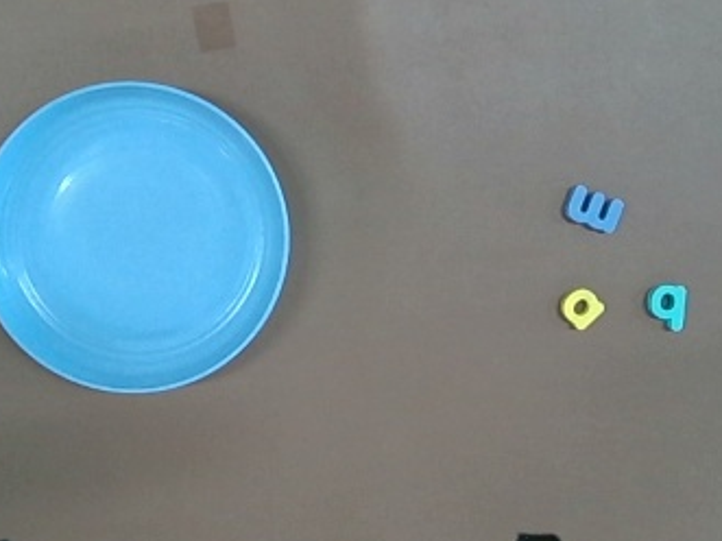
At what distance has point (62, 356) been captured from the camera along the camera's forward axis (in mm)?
542

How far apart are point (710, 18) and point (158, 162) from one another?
384 millimetres

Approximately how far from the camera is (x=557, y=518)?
2.008 ft

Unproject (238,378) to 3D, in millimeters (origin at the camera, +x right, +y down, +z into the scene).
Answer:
(-83, 73, 574)

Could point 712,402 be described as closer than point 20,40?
No

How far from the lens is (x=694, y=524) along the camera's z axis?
62.4 cm

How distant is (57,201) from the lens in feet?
1.77

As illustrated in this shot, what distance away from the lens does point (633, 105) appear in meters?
0.58

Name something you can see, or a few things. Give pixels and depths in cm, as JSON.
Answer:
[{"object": "blue plate", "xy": [129, 236], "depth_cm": 54.8}]

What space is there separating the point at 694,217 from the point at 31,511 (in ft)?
1.63

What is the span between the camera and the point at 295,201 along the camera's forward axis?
562mm

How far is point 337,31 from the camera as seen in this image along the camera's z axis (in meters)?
0.55

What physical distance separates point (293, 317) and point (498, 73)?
0.702ft

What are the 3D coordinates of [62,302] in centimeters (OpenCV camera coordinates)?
(-19.7, 2.1, 54.8)

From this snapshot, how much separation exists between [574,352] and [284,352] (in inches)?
7.92

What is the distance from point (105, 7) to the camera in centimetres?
53.1
